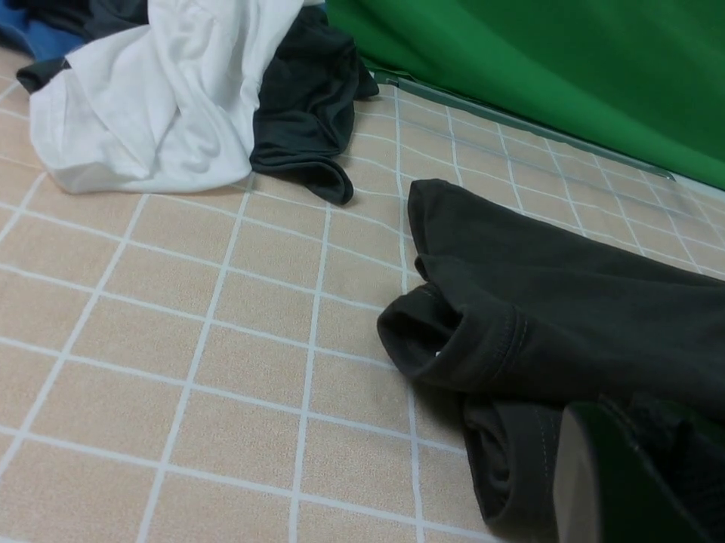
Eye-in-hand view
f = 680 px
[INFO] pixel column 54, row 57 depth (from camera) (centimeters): 39.6
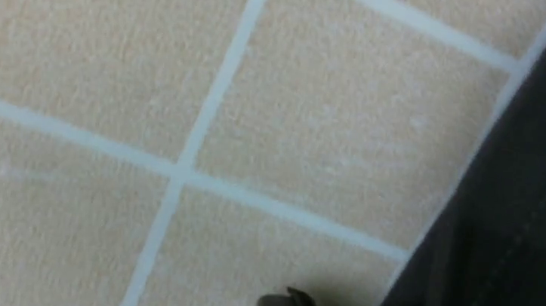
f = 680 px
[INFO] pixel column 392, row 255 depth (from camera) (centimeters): 12.9
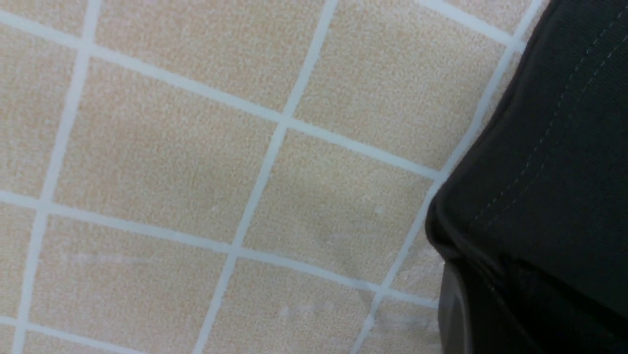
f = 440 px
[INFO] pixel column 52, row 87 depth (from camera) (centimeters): 9.9
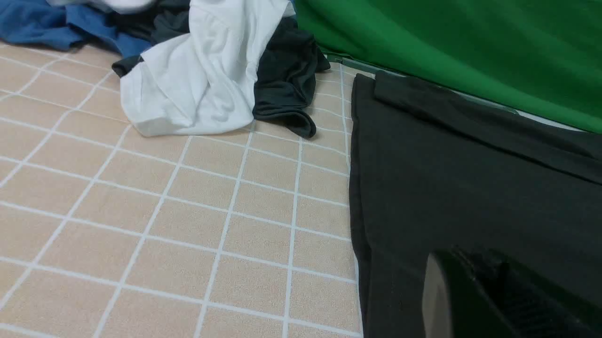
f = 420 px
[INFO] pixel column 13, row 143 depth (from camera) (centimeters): 29.7
